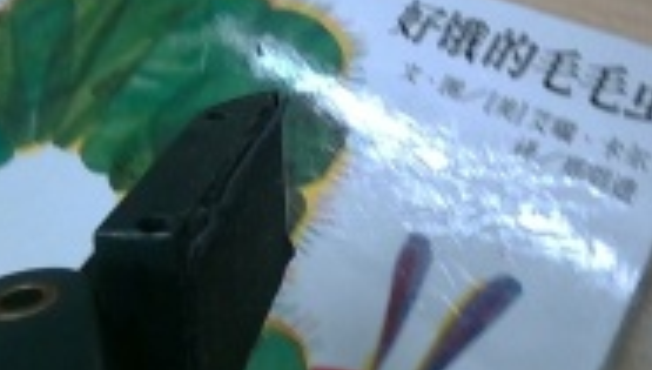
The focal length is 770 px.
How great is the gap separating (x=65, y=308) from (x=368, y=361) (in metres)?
0.06

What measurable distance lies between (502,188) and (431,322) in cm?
2.3

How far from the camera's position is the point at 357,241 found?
123 millimetres

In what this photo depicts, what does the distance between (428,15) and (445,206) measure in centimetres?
3.8

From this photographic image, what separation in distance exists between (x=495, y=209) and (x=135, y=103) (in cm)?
7.2

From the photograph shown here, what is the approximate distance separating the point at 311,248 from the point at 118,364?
2.20 inches

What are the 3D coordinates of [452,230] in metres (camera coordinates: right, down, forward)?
(0.020, 0.007, 0.118)

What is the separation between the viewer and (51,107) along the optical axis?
157 mm

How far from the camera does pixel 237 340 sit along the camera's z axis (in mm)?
81

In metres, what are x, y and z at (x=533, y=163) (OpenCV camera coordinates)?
(0.033, -0.003, 0.118)

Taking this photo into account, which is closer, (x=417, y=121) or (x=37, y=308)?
(x=37, y=308)

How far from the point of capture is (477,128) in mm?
124

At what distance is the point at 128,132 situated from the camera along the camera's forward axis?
147 millimetres

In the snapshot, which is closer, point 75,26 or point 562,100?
point 562,100

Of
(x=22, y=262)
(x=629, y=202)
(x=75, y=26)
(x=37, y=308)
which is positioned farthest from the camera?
(x=75, y=26)

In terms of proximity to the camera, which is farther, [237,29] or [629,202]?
[237,29]

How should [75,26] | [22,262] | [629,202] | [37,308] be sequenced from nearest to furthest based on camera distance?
[37,308]
[629,202]
[22,262]
[75,26]

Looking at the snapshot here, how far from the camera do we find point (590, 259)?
11.0 centimetres

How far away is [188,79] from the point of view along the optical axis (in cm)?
14.8

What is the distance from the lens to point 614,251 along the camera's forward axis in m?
0.11

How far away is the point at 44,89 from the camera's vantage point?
159 millimetres

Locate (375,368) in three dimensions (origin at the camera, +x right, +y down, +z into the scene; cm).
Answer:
(0.8, 2.6, 11.4)

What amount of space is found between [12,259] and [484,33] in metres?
0.09
